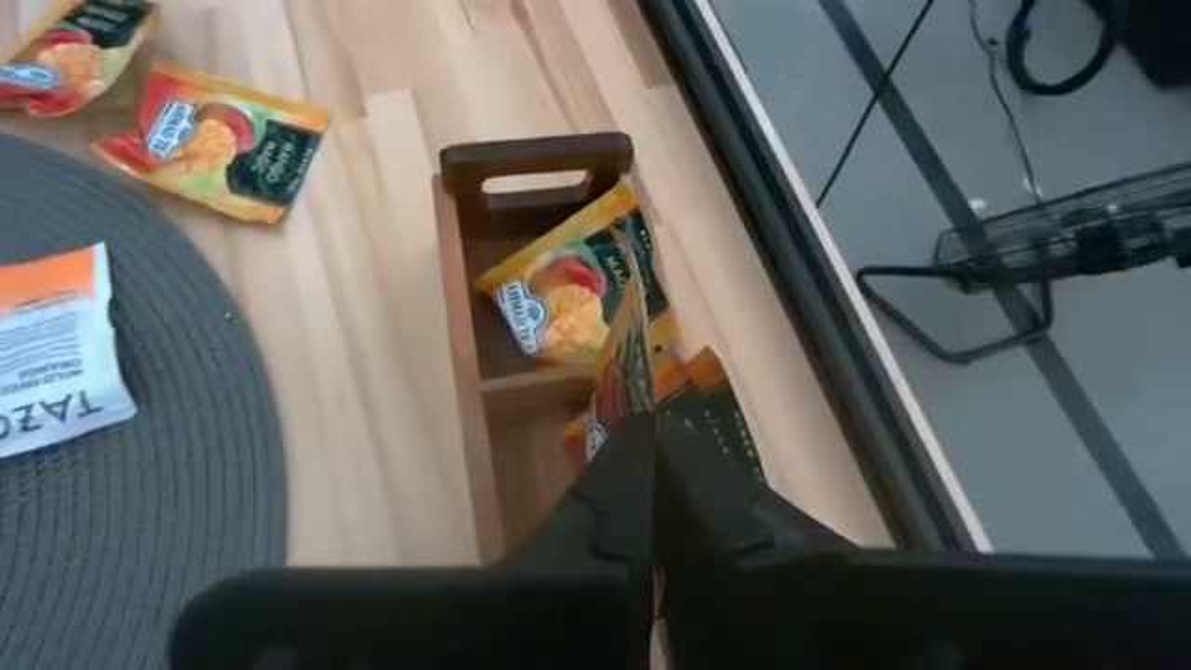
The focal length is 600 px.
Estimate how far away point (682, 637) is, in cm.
8.0
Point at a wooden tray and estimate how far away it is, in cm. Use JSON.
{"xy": [523, 399], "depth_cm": 20.4}
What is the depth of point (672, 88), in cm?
31.3
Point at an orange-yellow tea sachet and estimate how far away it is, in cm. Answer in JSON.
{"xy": [220, 146], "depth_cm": 25.9}
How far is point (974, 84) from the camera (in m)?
1.53
